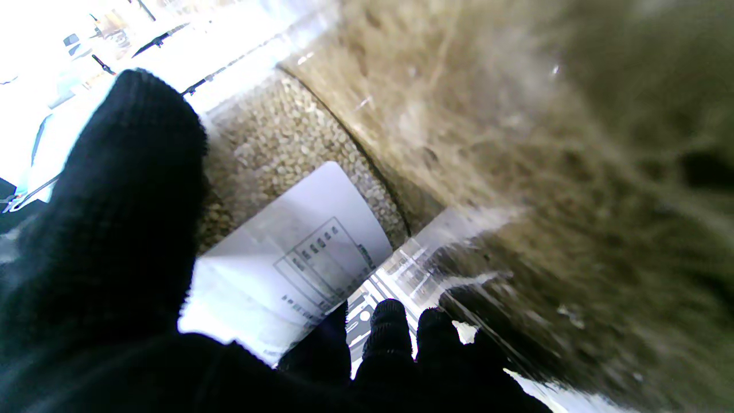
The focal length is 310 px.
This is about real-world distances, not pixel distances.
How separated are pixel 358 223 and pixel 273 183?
24 millimetres

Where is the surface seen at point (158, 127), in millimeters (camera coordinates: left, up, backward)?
(43, 17, -63)

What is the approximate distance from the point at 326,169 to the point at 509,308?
5.8cm

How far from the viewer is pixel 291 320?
87 mm

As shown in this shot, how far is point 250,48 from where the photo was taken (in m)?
0.102

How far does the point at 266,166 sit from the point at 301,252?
0.077 feet

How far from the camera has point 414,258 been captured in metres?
0.120

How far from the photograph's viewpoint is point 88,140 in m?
0.059

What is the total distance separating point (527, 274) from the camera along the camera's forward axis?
0.059m

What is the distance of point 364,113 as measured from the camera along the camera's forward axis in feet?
0.221

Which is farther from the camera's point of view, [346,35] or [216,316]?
[216,316]

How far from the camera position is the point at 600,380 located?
0.213ft

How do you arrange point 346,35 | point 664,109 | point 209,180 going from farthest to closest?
point 209,180 → point 346,35 → point 664,109

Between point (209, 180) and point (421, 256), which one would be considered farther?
point (421, 256)

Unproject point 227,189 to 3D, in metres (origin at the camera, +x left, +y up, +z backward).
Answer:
(0.035, 0.005, -0.075)

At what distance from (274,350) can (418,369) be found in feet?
0.140

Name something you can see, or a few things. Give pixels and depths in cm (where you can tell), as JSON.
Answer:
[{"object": "clear grain jar", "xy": [298, 143]}, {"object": "white label", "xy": [287, 257], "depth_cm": 8.0}]

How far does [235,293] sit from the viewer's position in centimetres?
7.8
